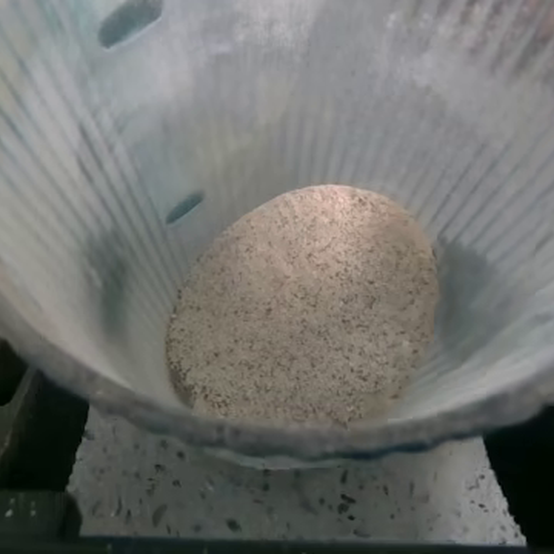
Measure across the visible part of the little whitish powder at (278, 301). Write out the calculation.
Actual size ≈ 7.4 cm
Edge pixels: (181, 291), (433, 317)
Size in the image = sqrt((433 - 181)^2 + (317 - 291)^2) = 253 px
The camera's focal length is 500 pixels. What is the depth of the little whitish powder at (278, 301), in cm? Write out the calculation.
Distance = focal length * actual size / size in the image = 500 * 7.4 / 253 = 14.6 cm
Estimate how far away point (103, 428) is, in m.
0.145
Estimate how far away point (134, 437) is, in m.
0.143
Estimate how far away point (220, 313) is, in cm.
14.9
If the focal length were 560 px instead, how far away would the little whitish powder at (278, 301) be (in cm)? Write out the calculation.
Distance = focal length * actual size / size in the image = 560 * 7.4 / 253 = 16.4 cm
